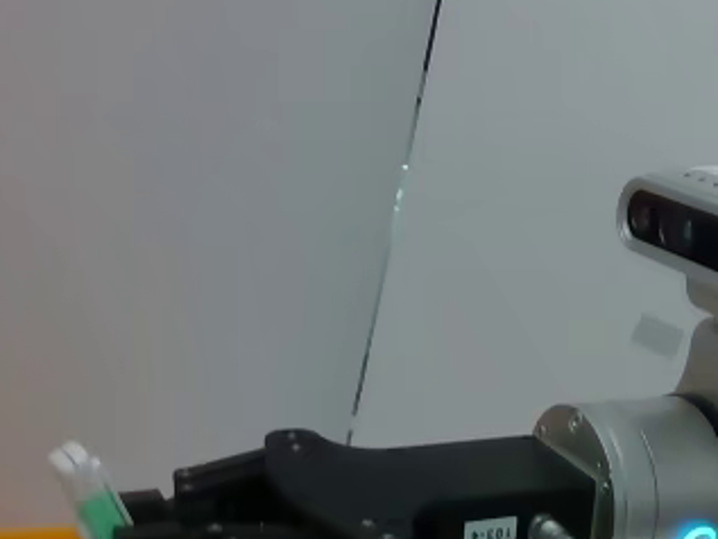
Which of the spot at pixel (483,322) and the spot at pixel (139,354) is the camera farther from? the spot at pixel (483,322)
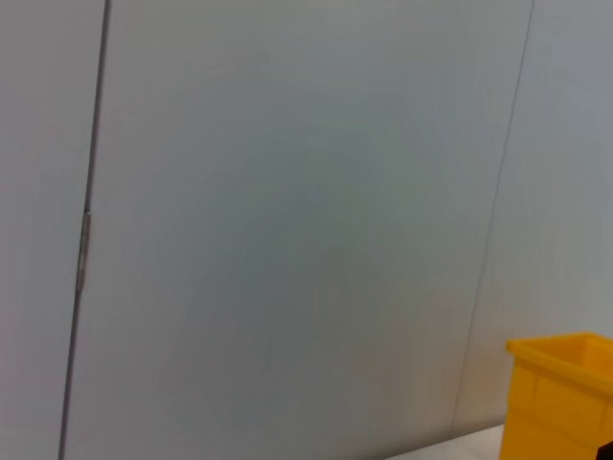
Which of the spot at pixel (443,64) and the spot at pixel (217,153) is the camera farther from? the spot at pixel (443,64)
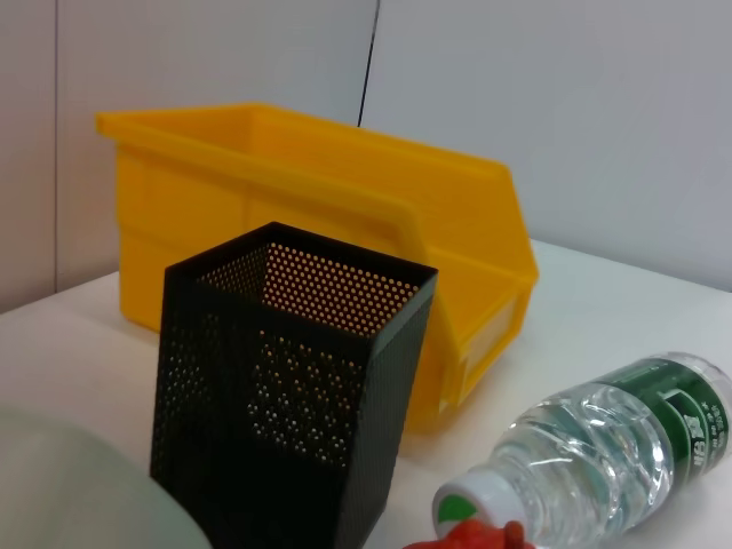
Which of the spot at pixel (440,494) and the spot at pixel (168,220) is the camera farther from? the spot at pixel (168,220)
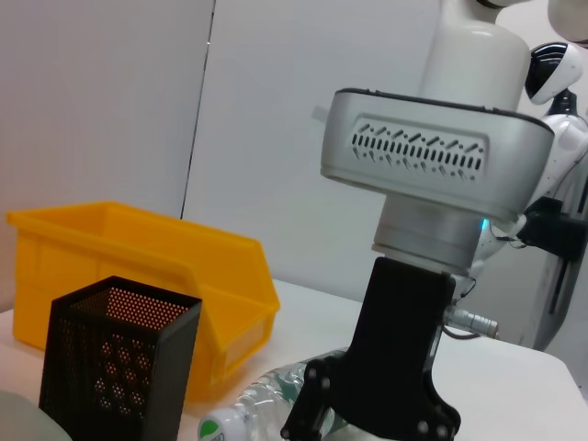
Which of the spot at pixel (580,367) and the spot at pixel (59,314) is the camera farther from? the spot at pixel (580,367)
